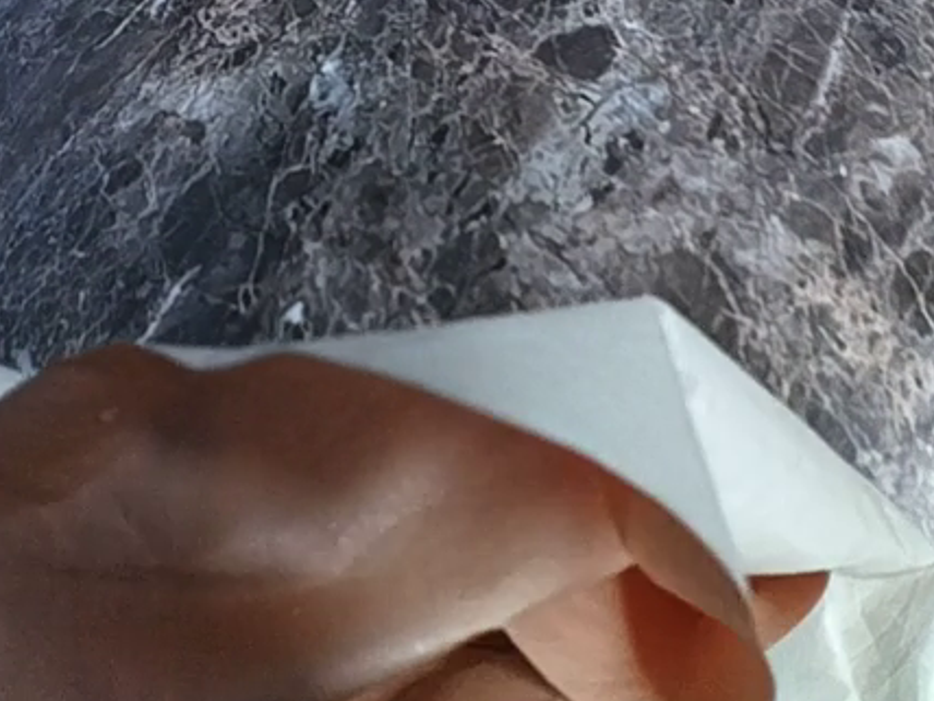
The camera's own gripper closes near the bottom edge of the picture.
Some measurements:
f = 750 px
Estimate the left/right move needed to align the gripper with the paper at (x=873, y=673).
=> right: 0.063 m
